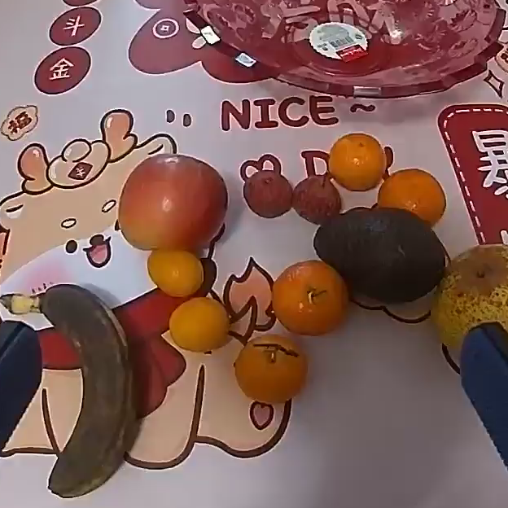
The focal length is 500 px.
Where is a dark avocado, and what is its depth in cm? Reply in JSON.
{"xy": [377, 255], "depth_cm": 27.9}
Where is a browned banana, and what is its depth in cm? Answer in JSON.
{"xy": [93, 389], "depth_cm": 25.4}
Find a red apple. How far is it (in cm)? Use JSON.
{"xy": [171, 199], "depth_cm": 28.9}
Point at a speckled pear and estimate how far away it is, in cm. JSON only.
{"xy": [489, 295], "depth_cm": 24.8}
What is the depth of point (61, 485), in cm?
22.8
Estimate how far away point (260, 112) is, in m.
0.400
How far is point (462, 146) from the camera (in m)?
0.376
